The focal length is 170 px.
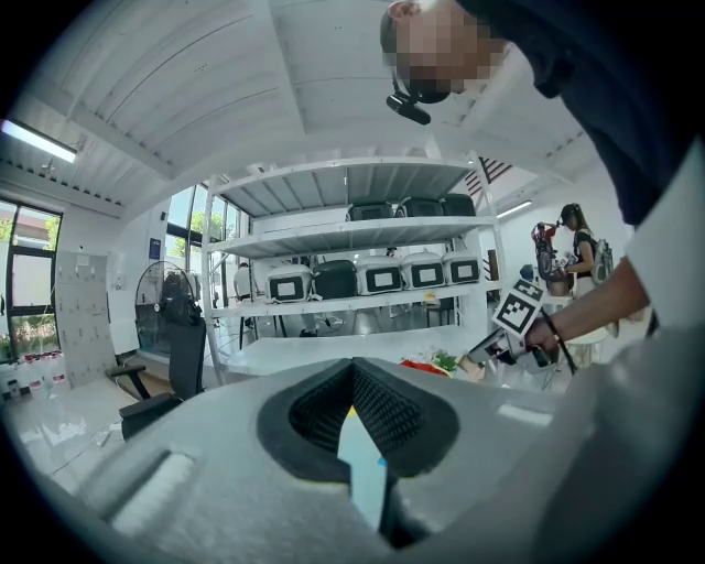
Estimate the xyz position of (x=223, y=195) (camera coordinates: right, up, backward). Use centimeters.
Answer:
(-93.5, 60.5, -97.1)

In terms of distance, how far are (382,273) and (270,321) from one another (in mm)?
3349

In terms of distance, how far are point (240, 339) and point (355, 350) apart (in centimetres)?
188.7

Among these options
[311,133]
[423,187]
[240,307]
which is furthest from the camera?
[311,133]

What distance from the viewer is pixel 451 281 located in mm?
1022

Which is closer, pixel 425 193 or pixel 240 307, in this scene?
pixel 240 307

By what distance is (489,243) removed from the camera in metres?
4.214

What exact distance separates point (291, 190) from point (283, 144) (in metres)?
0.872

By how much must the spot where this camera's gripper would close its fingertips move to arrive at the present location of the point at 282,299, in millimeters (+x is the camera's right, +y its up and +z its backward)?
(-443, -87, -911)

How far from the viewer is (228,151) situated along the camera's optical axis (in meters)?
1.382

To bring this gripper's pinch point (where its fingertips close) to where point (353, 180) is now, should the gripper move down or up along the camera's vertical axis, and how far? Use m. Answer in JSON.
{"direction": "up", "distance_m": 0.764}

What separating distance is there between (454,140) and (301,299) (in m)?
2.355

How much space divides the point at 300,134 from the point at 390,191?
1.177 meters

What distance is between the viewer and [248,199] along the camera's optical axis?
3.703 ft

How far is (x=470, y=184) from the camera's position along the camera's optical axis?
3753 mm

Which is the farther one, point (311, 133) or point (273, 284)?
point (311, 133)

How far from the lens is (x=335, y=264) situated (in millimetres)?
1061

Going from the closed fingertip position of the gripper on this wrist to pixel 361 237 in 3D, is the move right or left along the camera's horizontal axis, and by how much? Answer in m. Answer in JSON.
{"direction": "right", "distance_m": 0.077}

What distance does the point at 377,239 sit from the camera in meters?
1.259

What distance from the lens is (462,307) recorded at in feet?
4.563

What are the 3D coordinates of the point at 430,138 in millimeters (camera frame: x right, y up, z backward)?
(904, 1573, -1429)

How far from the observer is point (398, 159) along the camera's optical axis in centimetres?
88.6

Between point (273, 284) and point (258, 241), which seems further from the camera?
point (273, 284)

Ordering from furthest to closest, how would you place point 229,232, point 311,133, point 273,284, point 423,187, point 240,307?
1. point 229,232
2. point 311,133
3. point 423,187
4. point 273,284
5. point 240,307

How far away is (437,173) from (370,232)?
711 mm

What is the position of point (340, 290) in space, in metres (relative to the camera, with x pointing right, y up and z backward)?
(-0.057, -0.081, -1.044)

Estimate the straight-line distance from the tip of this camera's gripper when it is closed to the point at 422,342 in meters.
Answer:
1.226
